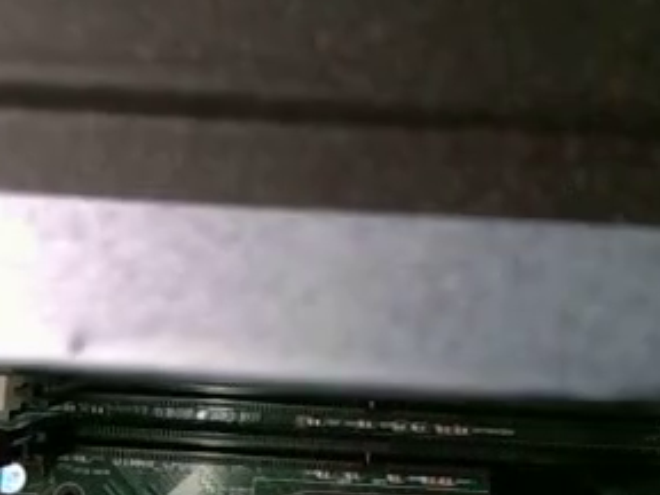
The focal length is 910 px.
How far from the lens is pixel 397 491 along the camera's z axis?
7.22 inches

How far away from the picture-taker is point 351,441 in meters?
0.177

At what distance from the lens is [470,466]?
0.176 meters

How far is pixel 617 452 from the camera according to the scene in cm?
17.6

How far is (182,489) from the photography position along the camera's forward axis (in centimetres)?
19.1

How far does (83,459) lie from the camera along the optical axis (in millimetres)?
194

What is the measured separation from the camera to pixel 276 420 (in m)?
0.183

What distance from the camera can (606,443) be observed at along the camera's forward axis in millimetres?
176

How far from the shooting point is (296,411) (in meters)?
0.186
